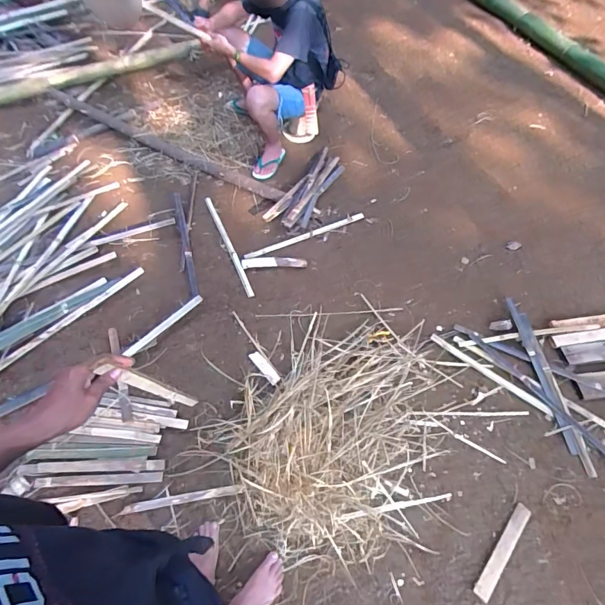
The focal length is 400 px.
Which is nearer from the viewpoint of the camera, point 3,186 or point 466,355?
point 466,355

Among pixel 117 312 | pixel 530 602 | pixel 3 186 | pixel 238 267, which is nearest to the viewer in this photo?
pixel 530 602

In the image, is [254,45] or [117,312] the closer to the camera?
[117,312]

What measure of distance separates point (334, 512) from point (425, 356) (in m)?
0.686

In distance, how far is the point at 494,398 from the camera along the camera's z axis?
1.567 metres

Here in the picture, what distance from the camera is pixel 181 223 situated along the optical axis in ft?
6.185

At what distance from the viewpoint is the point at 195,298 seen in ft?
5.307

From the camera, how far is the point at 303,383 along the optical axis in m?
1.474

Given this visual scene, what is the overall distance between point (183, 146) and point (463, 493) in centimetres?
215.2

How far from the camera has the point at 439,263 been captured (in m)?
1.910

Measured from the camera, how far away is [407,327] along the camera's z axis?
67.03 inches

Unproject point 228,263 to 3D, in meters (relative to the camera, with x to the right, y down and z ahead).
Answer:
(-0.341, -0.182, 1.836)

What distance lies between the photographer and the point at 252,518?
1266 millimetres

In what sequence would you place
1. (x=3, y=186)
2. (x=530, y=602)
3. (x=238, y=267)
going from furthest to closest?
1. (x=3, y=186)
2. (x=238, y=267)
3. (x=530, y=602)

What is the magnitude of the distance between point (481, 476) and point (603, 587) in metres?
0.443

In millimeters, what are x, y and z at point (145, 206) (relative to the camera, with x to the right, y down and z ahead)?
(-772, -472, 1951)

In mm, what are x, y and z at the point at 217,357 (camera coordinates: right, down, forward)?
(-333, 212, 1568)

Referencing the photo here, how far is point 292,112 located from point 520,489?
195.3cm

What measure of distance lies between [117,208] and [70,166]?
0.426 metres

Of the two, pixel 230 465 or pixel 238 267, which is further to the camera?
pixel 238 267

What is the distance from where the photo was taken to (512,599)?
4.065 ft

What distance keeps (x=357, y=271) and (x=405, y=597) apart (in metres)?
1.206

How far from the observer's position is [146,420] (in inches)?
55.14
